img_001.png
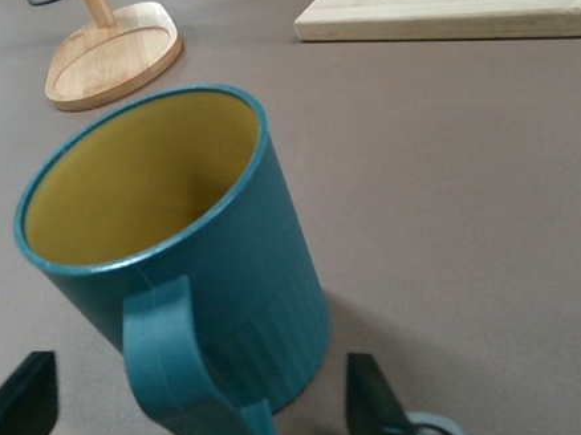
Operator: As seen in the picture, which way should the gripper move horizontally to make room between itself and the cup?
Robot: right
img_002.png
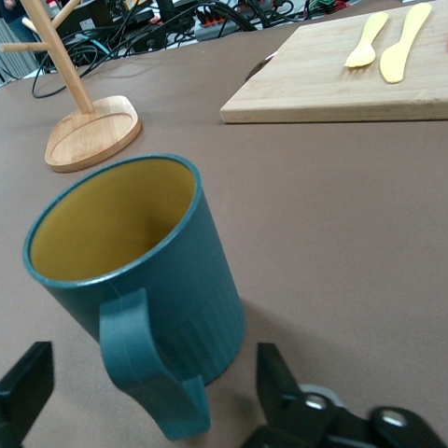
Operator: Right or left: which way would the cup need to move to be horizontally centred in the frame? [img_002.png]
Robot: right
